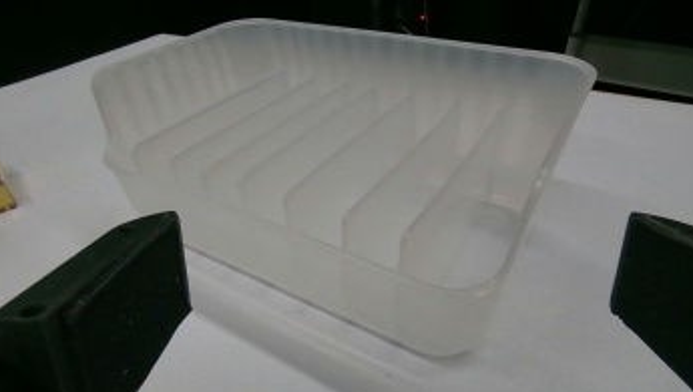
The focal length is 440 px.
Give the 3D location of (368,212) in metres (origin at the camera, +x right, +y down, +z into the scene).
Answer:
(0.009, 0.007, 0.177)

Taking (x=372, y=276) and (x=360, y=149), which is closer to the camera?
(x=372, y=276)

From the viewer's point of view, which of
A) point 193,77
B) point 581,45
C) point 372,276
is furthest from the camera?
point 581,45

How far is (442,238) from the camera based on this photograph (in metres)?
0.20

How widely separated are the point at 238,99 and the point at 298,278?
0.13 metres

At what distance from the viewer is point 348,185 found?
219mm

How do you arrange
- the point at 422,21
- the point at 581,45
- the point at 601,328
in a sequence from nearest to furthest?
the point at 601,328 → the point at 581,45 → the point at 422,21

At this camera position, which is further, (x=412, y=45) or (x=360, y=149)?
(x=412, y=45)

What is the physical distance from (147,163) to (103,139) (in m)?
0.18

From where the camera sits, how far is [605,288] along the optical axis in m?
0.21

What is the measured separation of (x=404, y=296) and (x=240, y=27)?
22.8 cm

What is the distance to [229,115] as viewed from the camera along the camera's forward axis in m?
0.27

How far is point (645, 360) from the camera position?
0.581 feet

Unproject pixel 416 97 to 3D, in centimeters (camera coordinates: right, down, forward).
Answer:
(4.2, -5.9, 26.3)

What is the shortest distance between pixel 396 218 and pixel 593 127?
23.7cm

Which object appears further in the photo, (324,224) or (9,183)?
(9,183)

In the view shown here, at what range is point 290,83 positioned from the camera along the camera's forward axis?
1.008 ft

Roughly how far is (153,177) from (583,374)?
21.3cm

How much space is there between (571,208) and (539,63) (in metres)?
0.10

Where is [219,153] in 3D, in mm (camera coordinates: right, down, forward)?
(-66, -22, 232)

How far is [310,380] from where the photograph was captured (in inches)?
7.12

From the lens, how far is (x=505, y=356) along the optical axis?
183mm

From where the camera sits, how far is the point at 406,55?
258mm
